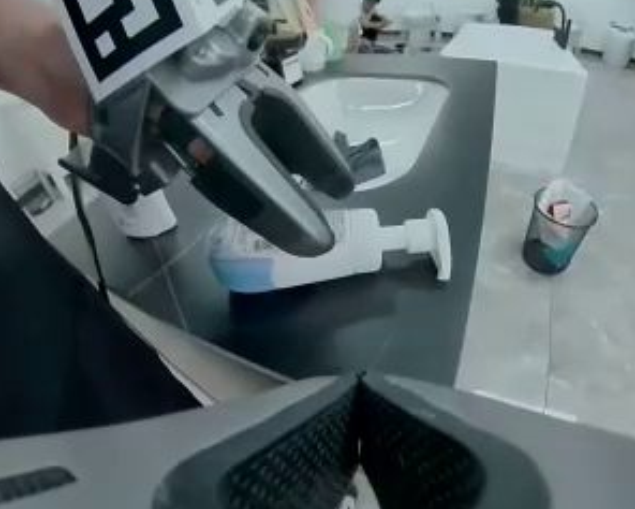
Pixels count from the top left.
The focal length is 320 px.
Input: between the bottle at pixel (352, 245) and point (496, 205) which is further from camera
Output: point (496, 205)
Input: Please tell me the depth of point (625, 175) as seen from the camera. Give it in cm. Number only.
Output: 136.2
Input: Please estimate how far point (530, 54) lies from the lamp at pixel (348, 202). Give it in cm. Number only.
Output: Not in frame.
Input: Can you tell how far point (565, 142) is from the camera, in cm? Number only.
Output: 133.7
